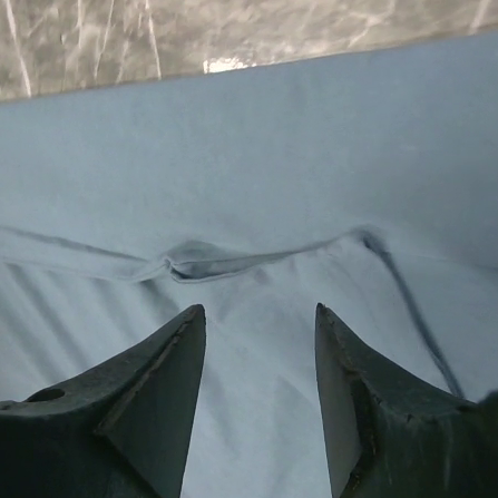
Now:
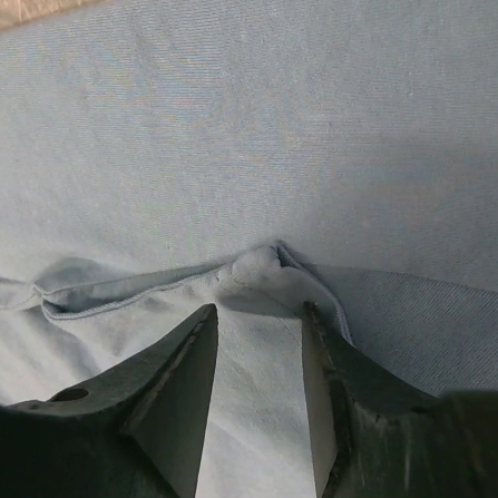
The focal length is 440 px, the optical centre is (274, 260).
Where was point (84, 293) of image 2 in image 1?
[203, 267]
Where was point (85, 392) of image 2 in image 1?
on the gripper
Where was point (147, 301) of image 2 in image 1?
[257, 271]
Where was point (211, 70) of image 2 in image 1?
[339, 112]
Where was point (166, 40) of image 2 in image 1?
[311, 90]
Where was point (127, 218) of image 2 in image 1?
[252, 212]
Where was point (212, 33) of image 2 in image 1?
[345, 89]
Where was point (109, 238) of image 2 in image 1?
[234, 226]
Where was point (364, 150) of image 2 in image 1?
[440, 172]
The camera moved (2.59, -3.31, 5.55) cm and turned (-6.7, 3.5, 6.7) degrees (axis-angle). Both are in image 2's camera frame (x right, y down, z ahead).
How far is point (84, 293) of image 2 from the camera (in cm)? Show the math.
Match in image 1: (203, 267)
Lens distortion: small
Corrected for the turn = (203, 267) rotated by (6.7, -3.5, -6.7) degrees = (173, 225)
Shift in x = 173 - 84 = 89 px
Pixels from centre = 173 - 274 = -101 px
Depth = (focal length * move right - pixels from centre * move ahead) / shift = (440 * 2.59 - (-101) * 5.55) / 89 = (1139.6 - (-560.55)) / 89 = 1700.15 / 89 = 19.1 cm
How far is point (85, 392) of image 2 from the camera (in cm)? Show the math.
Match in image 1: it moves with the camera, so can't triangulate
Estimated depth ≈ 7.6 cm
